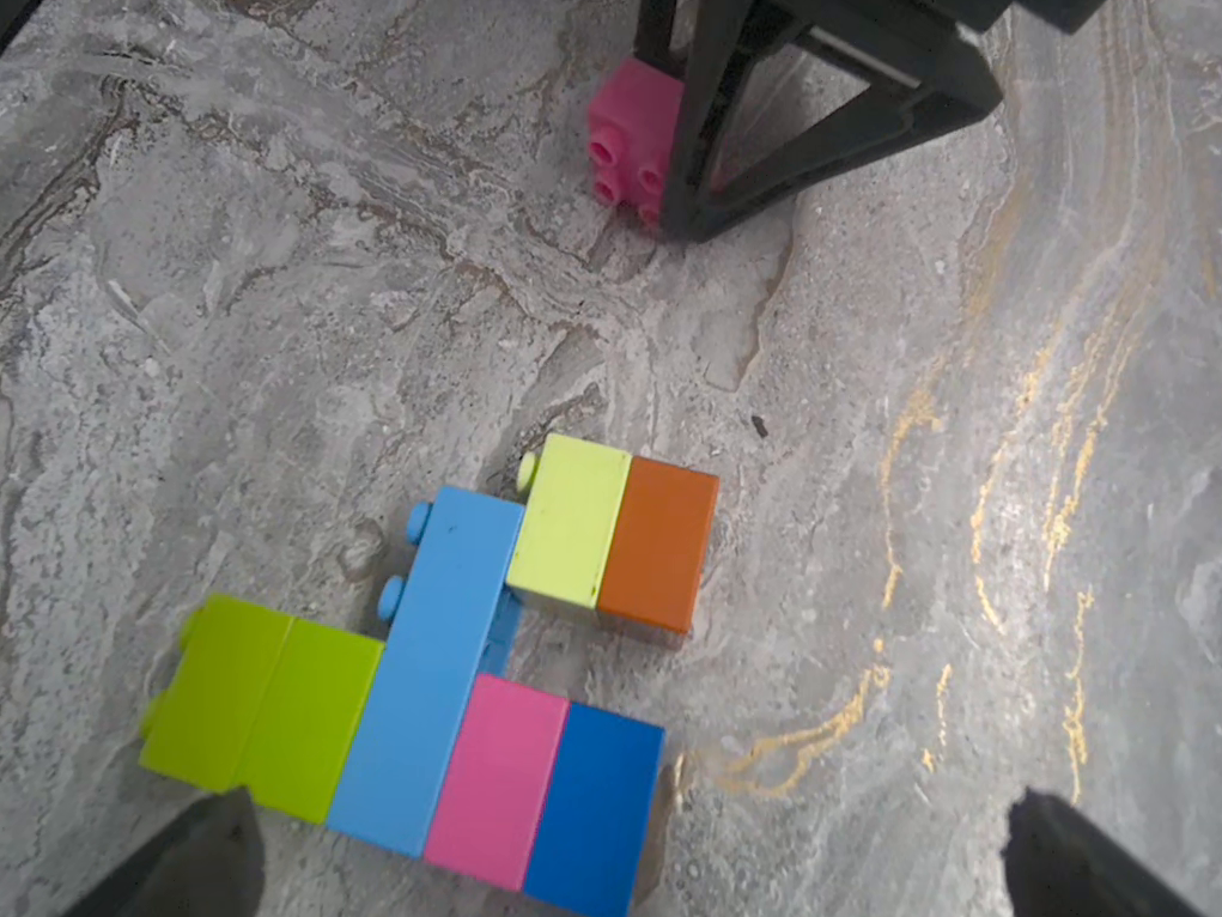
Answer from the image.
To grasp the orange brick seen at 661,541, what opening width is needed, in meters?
0.019 meters

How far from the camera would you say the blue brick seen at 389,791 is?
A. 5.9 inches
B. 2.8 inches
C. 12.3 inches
A.

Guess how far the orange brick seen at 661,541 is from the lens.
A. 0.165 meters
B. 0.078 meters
A.

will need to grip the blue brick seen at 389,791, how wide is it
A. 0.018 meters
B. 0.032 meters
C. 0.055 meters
A.

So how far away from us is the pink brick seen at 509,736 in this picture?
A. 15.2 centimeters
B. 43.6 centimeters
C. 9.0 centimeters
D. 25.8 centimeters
A.

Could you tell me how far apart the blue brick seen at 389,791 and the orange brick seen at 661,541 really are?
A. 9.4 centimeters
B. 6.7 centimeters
B.

